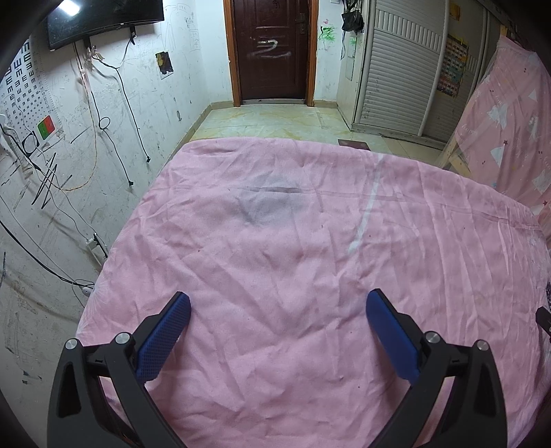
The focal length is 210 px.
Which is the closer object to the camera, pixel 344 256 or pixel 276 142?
pixel 344 256

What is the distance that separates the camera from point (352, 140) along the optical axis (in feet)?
5.311

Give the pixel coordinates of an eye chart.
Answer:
(20, 86)

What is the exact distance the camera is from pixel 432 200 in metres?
0.156

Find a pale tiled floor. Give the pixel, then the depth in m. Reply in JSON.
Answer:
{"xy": [269, 120], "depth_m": 1.824}

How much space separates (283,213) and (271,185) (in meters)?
0.030

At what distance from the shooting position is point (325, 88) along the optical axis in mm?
1892

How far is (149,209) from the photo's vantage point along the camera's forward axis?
0.496ft

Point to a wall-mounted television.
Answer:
(103, 17)

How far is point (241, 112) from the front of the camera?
1.963m

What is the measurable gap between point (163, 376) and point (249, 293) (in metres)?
0.070

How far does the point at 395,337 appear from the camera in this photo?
0.240 feet

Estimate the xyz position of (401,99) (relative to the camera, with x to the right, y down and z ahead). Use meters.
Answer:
(1.117, -1.212, 1.365)

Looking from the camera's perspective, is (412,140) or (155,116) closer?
(155,116)

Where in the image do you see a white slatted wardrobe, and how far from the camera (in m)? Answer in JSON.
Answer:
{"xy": [399, 75], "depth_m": 1.176}

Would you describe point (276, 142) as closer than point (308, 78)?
Yes

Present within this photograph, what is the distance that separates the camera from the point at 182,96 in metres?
1.391

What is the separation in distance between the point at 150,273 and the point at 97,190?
3.221 ft

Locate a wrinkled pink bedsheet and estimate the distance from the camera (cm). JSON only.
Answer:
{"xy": [293, 275], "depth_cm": 12.0}

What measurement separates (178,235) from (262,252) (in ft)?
0.201

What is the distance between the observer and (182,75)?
4.256 ft

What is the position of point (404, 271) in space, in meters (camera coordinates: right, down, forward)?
(0.084, 0.024, 0.120)

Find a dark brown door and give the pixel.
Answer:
[271, 51]
